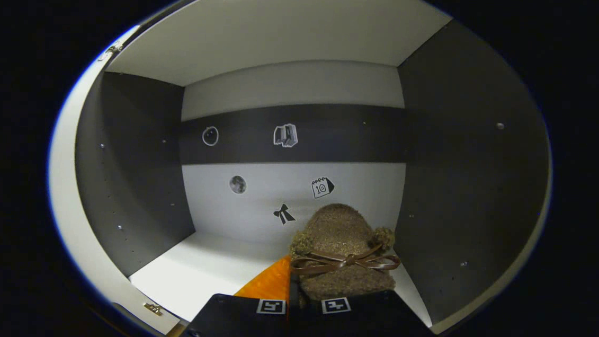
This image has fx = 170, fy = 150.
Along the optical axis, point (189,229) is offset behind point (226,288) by 0.15 m.
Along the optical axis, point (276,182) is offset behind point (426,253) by 0.14 m.
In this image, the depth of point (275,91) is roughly 0.29 m.
